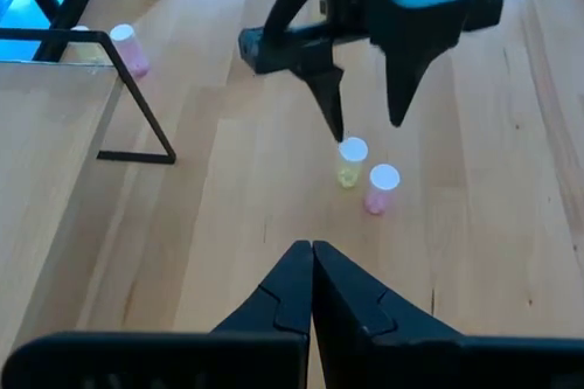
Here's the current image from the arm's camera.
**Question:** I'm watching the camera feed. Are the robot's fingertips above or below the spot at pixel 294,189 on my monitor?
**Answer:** Below.

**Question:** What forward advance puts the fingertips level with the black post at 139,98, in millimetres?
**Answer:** 248 mm.

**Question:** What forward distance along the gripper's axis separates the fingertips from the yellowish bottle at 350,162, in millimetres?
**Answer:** 248 mm.

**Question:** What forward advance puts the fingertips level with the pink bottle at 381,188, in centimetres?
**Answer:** 22.0 cm.

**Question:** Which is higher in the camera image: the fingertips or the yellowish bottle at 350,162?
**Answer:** The yellowish bottle at 350,162.

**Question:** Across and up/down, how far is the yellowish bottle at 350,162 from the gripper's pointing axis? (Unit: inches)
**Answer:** Right: 2.3 in and down: 1.5 in.

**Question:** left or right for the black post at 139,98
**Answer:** Left.

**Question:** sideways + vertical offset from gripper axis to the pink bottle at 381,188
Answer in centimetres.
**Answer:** Right: 8.1 cm and down: 5.3 cm.

